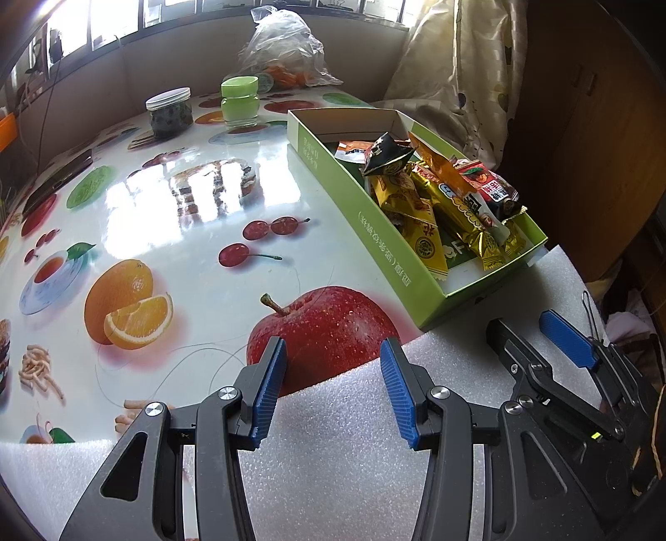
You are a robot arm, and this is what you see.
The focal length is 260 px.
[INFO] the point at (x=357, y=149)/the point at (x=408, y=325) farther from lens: the point at (x=357, y=149)
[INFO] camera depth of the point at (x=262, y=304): 0.141 m
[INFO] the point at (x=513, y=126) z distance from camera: 0.502 m
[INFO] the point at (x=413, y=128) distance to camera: 0.261 m
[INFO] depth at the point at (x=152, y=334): 0.120 m
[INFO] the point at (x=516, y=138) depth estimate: 0.533 m
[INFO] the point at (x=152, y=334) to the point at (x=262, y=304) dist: 0.070 m
